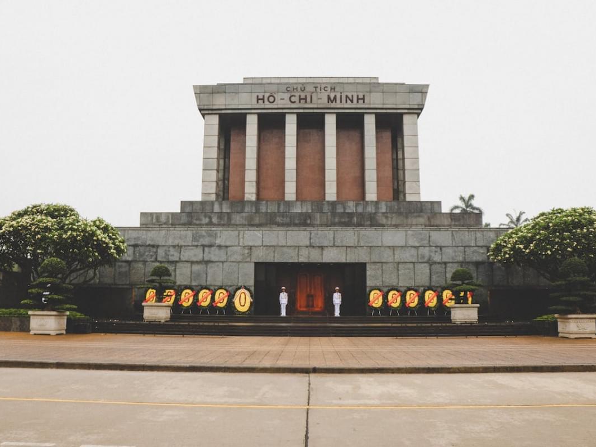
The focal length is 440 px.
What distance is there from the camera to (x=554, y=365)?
37.6ft

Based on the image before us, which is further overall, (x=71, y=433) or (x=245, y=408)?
(x=245, y=408)

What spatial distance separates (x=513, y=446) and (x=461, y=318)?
19.1 m

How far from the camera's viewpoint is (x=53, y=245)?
79.3 ft

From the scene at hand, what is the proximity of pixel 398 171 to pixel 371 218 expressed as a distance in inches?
415

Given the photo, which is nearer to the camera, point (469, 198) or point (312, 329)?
point (312, 329)

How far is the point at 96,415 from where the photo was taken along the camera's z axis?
6.95m

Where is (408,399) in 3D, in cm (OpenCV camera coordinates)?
(206, 330, 817)

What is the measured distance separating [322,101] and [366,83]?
13.8ft

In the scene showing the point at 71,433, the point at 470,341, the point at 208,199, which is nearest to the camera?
the point at 71,433

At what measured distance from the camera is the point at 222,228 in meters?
28.6

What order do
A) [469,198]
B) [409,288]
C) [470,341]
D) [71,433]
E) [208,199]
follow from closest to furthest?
1. [71,433]
2. [470,341]
3. [409,288]
4. [208,199]
5. [469,198]

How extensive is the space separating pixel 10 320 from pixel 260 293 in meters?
13.2

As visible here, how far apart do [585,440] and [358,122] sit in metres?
36.0

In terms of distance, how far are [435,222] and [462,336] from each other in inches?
449

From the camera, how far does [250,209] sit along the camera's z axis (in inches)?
1267

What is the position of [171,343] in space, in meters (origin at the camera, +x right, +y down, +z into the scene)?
(-5.01, 4.74, 17.39)

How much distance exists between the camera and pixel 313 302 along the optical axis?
1180 inches

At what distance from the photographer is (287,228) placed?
94.1 feet

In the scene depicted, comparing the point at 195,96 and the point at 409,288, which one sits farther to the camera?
the point at 195,96

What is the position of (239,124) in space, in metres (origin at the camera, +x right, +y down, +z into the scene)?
(-5.40, -9.10, 40.46)

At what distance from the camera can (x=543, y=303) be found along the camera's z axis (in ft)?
88.8

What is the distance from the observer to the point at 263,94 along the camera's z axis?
38421 mm
